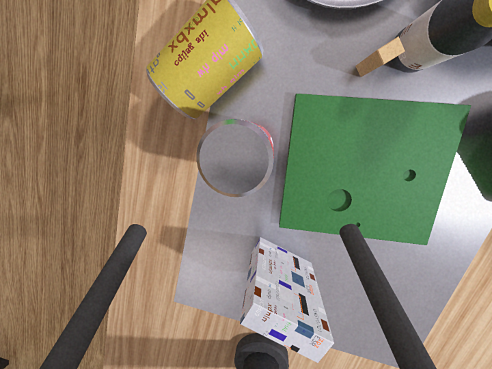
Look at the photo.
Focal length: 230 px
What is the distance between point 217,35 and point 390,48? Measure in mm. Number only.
160
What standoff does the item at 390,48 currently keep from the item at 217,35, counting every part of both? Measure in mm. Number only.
107
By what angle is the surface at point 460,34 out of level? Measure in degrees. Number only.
61
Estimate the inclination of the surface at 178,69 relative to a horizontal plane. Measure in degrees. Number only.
1
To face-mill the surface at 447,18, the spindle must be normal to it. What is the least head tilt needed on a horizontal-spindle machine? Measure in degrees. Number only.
29
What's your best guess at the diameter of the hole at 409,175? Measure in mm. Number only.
15
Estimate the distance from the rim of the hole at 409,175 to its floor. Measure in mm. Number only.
5
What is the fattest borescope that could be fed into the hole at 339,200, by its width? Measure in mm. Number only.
31
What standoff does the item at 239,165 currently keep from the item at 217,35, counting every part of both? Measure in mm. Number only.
32
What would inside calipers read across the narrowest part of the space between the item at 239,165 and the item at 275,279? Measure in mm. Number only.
99
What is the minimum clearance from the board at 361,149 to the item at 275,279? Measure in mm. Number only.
32
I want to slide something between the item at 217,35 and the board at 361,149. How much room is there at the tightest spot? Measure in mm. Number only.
56
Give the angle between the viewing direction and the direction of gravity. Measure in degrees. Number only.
16
